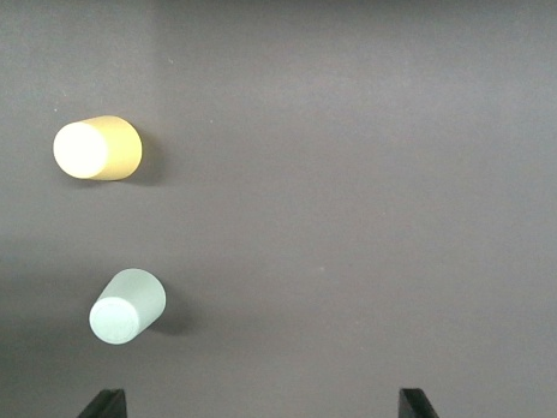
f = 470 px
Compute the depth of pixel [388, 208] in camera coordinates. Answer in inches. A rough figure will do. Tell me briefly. The camera is 23 inches from pixel [388, 208].
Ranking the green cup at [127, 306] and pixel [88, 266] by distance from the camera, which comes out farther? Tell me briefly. My answer is pixel [88, 266].
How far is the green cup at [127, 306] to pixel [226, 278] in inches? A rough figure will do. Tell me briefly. Straight line: 5 inches.
